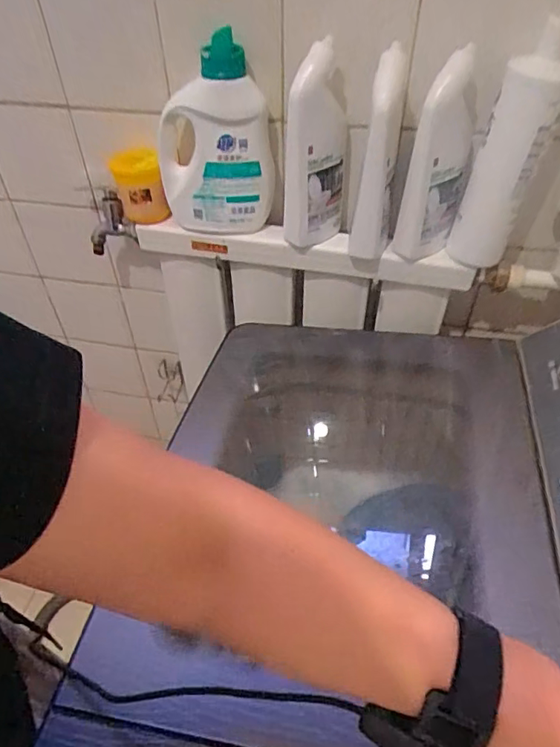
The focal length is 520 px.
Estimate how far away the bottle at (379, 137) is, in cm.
62.6
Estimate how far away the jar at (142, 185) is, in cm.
75.5
